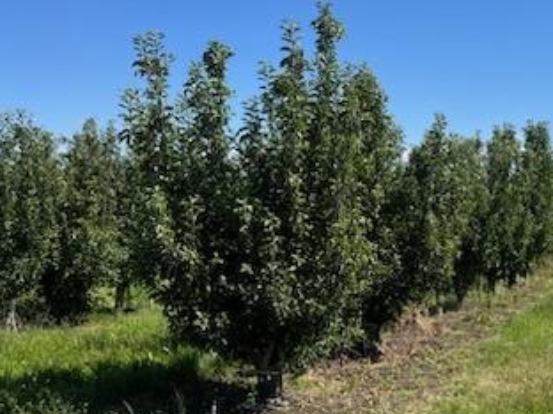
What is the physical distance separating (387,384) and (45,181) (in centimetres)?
1028

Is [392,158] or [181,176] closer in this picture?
[181,176]

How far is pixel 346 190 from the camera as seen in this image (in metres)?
10.5

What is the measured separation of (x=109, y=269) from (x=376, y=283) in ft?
25.7

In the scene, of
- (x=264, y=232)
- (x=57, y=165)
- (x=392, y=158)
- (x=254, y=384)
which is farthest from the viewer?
(x=57, y=165)

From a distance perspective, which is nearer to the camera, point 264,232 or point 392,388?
point 264,232

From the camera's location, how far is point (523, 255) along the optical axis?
24.6 metres

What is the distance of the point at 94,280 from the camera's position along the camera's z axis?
1937 centimetres

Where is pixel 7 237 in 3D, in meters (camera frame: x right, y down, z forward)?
(-6.01, 0.73, 18.02)

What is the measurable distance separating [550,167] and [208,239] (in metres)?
22.3

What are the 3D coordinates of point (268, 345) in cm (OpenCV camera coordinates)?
(-11, 197, 1085)

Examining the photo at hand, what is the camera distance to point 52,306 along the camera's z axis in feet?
64.4

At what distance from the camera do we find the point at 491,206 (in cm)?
2296

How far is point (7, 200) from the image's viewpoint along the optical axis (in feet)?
60.5

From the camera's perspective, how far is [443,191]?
54.2ft

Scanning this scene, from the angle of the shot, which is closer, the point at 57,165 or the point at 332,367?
the point at 332,367

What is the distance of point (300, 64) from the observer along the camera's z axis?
423 inches

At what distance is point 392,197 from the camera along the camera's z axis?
15.6m

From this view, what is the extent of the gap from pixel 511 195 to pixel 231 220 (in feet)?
51.2

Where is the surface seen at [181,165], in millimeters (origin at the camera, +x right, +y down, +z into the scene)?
(-1232, -540, 10369)

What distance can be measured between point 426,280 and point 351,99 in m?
5.77

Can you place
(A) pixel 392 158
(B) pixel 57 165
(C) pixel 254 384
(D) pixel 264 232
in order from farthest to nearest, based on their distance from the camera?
(B) pixel 57 165 → (A) pixel 392 158 → (C) pixel 254 384 → (D) pixel 264 232

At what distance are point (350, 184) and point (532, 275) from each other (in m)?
22.8
